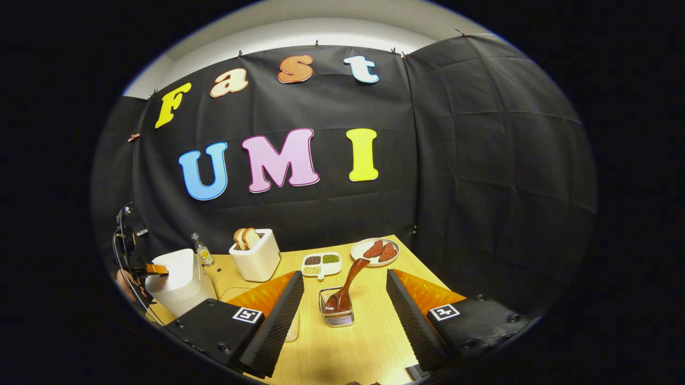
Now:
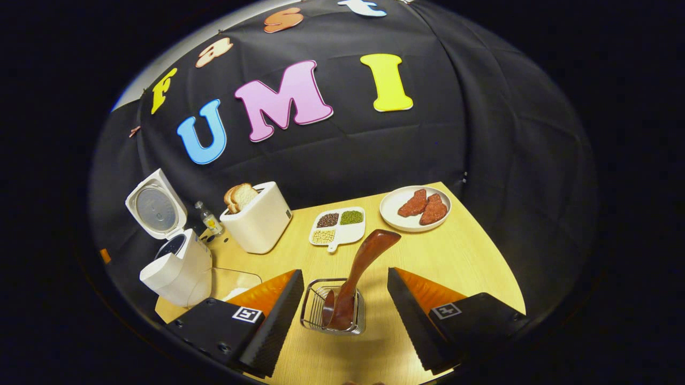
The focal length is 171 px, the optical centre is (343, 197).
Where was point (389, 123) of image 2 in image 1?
[358, 190]
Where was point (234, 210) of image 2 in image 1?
[242, 247]
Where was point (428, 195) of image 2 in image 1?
[384, 244]
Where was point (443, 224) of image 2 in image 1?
[394, 261]
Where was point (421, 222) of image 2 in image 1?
[379, 260]
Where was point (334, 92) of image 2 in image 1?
[322, 161]
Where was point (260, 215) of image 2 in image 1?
[264, 253]
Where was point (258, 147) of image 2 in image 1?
[254, 197]
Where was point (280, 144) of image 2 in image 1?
[273, 198]
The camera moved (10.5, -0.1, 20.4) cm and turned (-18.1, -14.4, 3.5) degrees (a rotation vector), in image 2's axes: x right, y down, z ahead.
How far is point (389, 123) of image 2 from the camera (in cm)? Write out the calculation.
Match in image 1: (358, 190)
Lens distortion: too large to triangulate
Depth by eye: about 56.9 cm
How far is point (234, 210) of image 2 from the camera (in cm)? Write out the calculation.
Match in image 1: (242, 247)
Lens distortion: too large to triangulate
Depth by eye: about 41.3 cm
